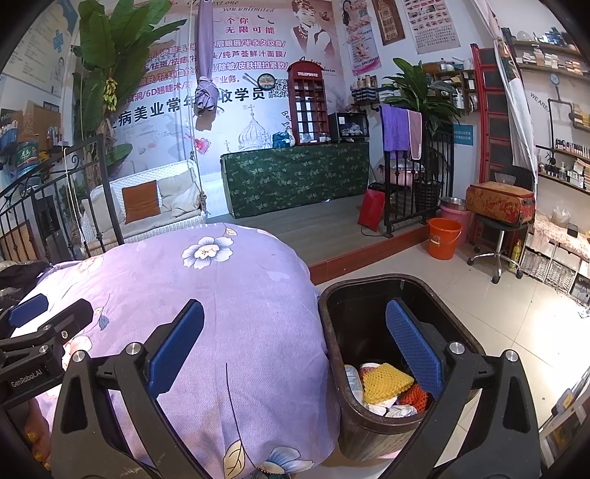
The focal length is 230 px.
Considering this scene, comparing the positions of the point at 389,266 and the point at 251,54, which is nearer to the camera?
the point at 389,266

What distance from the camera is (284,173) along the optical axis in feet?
8.34

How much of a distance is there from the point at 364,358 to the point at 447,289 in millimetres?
1041

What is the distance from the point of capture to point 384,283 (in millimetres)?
424

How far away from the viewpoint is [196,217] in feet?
4.96

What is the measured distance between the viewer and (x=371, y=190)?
1.82 metres

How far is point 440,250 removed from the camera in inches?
59.01

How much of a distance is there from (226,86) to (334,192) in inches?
78.13

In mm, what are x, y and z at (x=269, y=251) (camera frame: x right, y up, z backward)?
(-59, -26, -488)

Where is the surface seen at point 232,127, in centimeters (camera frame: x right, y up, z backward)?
(-81.2, 139.9, -253.0)

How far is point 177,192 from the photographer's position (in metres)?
1.77

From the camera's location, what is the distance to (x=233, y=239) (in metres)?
0.57

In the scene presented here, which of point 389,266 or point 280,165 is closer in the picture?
point 389,266

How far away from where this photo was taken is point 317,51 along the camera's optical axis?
253.8 cm

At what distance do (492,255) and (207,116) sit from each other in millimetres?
3267

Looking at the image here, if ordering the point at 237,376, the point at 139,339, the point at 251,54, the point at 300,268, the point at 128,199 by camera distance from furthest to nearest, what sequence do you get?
the point at 251,54 → the point at 128,199 → the point at 300,268 → the point at 139,339 → the point at 237,376

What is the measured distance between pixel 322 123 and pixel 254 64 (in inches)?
50.37

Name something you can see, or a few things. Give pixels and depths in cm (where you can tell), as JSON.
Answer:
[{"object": "raised wooden step", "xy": [370, 250], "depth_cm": 157.9}, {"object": "yellow foam net", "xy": [385, 381]}, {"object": "orange bucket", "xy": [442, 239], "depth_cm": 145.4}, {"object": "dark brown trash bin", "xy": [332, 331], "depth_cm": 30.3}, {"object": "green-covered counter", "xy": [295, 177], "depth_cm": 260.4}, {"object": "white swing seat", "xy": [167, 228]}]
